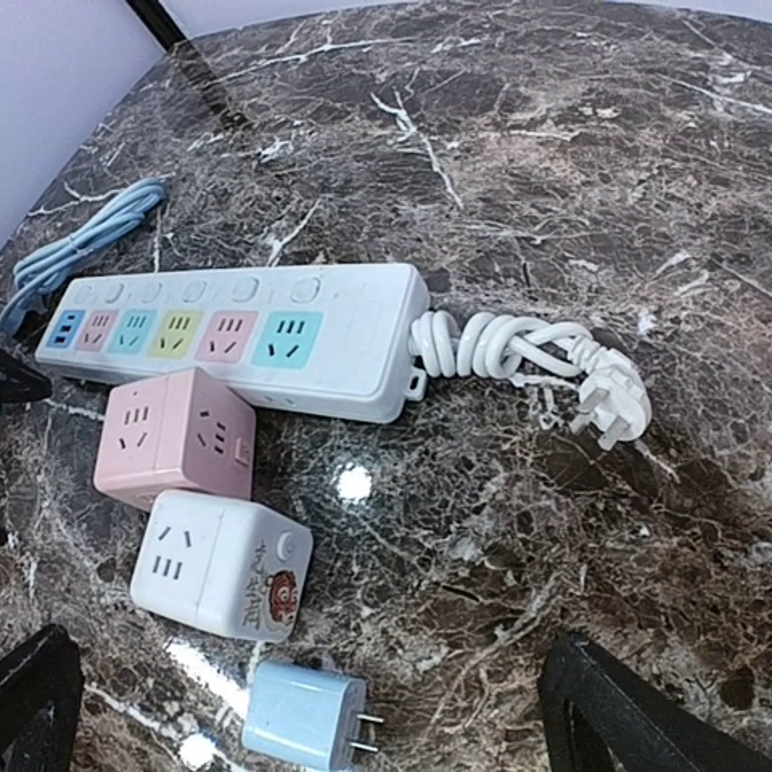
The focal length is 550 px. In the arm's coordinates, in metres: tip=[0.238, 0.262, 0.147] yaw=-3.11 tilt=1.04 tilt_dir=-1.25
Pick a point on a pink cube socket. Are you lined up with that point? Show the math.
Pink cube socket: pixel (177, 430)
Going straight down, the gripper lands at: (459, 666)
Offset right in the picture ≈ -0.108 m
Offset up in the picture ≈ 0.105 m
Picture right, in the arm's axes = (cos(yaw), sin(yaw)) = (cos(-3.11), sin(-3.11)) = (-1.000, -0.032)
Picture up, in the arm's axes = (-sin(yaw), cos(yaw)) = (0.032, -1.000)
Move = offset right × picture right + offset up × picture up = -0.108 × (-1.000, -0.032) + 0.105 × (0.032, -1.000) = (0.111, -0.102) m
Target = tip + move = (0.238, 0.262) + (0.111, -0.102) = (0.349, 0.160) m
Distance to move = √(0.111² + (-0.102)²) = 0.151 m
Lined up (within 0.02 m)? 0.151 ≥ 0.02, so no
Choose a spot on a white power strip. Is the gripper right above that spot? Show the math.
White power strip: pixel (303, 338)
Going straight down, the gripper lands at: (459, 666)
Offset right in the picture ≈ -0.057 m
Offset up in the picture ≈ 0.159 m
Picture right, in the arm's axes = (cos(yaw), sin(yaw)) = (cos(-3.11), sin(-3.11)) = (-1.000, -0.032)
Picture up, in the arm's axes = (-sin(yaw), cos(yaw)) = (0.032, -1.000)
Move = offset right × picture right + offset up × picture up = -0.057 × (-1.000, -0.032) + 0.159 × (0.032, -1.000) = (0.062, -0.157) m
Target = tip + move = (0.238, 0.262) + (0.062, -0.157) = (0.300, 0.105) m
Distance to move = √(0.062² + (-0.157)²) = 0.169 m
Lined up (within 0.02 m)? 0.169 ≥ 0.02, so no
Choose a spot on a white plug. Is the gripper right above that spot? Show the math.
White plug: pixel (221, 570)
Going straight down, the gripper lands at: (459, 666)
Offset right in the picture ≈ -0.080 m
Offset up in the picture ≈ 0.040 m
Picture right, in the arm's axes = (cos(yaw), sin(yaw)) = (cos(-3.11), sin(-3.11)) = (-1.000, -0.032)
Picture up, in the arm's axes = (-sin(yaw), cos(yaw)) = (0.032, -1.000)
Move = offset right × picture right + offset up × picture up = -0.080 × (-1.000, -0.032) + 0.040 × (0.032, -1.000) = (0.081, -0.037) m
Target = tip + move = (0.238, 0.262) + (0.081, -0.037) = (0.319, 0.225) m
Distance to move = √(0.081² + (-0.037)²) = 0.089 m
Lined up (within 0.02 m)? 0.089 ≥ 0.02, so no
